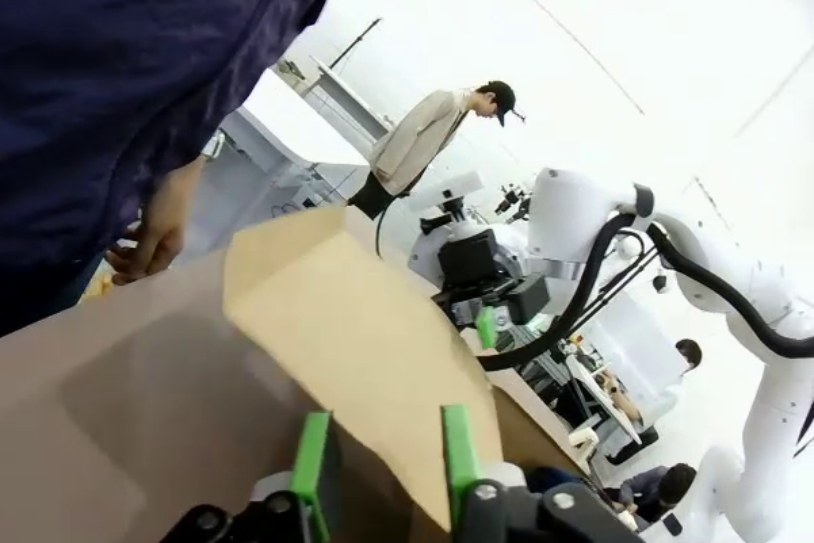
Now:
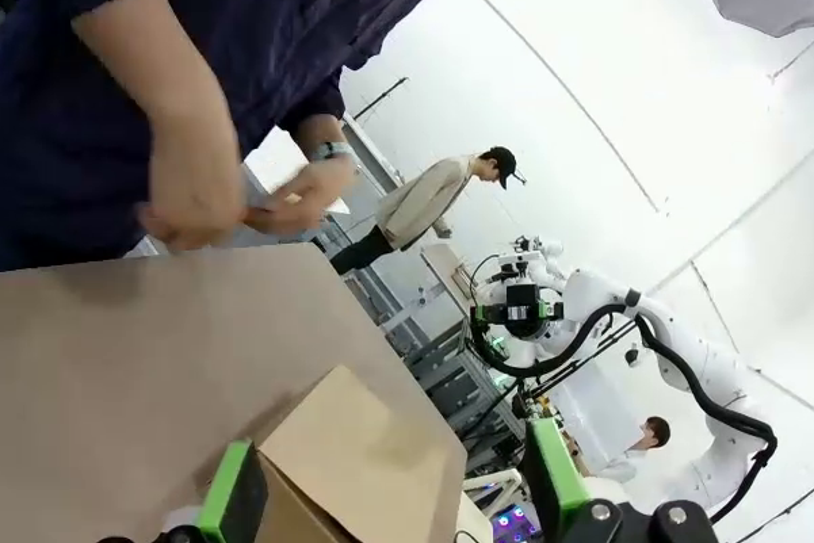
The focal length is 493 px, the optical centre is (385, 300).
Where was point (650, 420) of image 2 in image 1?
[681, 343]
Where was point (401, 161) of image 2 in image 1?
[387, 106]
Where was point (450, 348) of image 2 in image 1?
hidden
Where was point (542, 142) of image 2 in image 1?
[531, 70]
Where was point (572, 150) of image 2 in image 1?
[563, 75]
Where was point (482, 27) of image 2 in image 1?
out of view
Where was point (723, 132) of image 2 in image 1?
[715, 43]
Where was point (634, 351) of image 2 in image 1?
[661, 277]
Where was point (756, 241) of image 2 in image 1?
[760, 152]
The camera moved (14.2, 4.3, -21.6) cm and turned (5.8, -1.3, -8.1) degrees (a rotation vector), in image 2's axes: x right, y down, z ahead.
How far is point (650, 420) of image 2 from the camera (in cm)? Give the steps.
Same point in image 1: (681, 343)
Lens distortion: too large to triangulate
Estimated depth: about 270.3 cm
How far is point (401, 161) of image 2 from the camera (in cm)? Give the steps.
Same point in image 1: (387, 106)
Lens distortion: too large to triangulate
Estimated depth: about 408.2 cm
